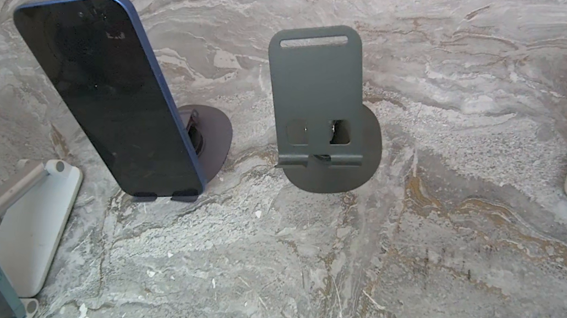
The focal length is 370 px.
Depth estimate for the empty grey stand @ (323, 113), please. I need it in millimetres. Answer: 239
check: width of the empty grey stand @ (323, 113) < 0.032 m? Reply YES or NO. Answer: NO
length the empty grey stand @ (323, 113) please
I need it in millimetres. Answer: 118
